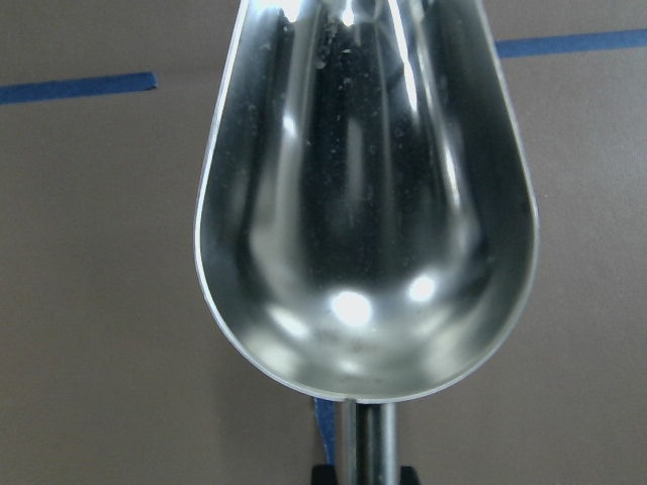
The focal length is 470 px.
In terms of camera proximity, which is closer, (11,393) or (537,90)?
(11,393)

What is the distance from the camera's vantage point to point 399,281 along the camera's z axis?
0.477 feet

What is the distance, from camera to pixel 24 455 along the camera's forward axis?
0.238m

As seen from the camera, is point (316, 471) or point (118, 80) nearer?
point (316, 471)

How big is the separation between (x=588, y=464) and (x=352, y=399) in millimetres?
223

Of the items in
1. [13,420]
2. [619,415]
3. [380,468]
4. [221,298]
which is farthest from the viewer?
[619,415]

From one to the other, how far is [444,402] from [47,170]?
24.5cm

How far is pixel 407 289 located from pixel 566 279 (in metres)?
0.162

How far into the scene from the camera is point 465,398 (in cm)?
25.5

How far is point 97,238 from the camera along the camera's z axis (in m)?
0.245

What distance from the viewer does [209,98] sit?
253 millimetres

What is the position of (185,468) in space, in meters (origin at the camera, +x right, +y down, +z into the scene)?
(-0.073, 0.119, 0.244)

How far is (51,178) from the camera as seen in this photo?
0.804 feet

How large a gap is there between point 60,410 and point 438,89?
0.781 feet

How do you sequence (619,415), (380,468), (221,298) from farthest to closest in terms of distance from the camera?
(619,415) > (221,298) > (380,468)

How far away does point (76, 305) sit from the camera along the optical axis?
243 mm

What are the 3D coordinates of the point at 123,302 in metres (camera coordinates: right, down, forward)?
(-0.105, 0.032, 0.245)

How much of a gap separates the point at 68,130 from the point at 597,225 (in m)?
0.296

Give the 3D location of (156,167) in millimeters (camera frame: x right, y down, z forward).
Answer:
(-90, -39, 249)

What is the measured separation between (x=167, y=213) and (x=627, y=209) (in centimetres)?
25.8

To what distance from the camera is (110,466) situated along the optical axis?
0.241 metres

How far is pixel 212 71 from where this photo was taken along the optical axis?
254 mm

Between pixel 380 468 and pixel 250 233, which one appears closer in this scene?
pixel 380 468
